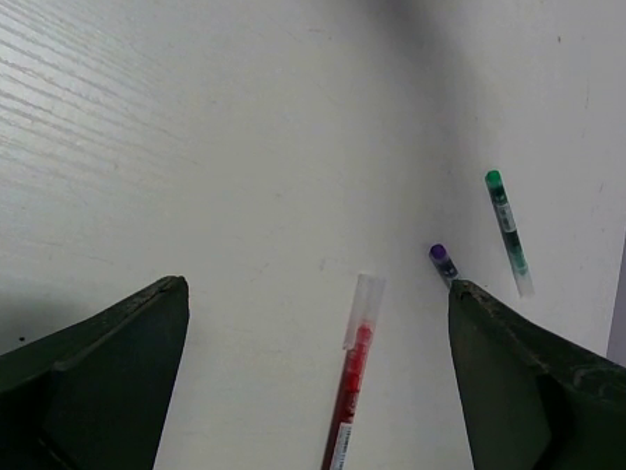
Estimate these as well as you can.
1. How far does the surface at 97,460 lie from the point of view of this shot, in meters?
The depth is 0.098 m.
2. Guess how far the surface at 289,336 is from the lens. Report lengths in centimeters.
Around 27.5 cm.
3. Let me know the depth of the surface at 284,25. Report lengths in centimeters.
Looks like 25.2 cm.
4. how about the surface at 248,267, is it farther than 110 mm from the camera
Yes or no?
Yes.
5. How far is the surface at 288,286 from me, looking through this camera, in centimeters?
Close to 27.1 cm.
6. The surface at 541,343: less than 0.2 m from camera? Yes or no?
Yes.
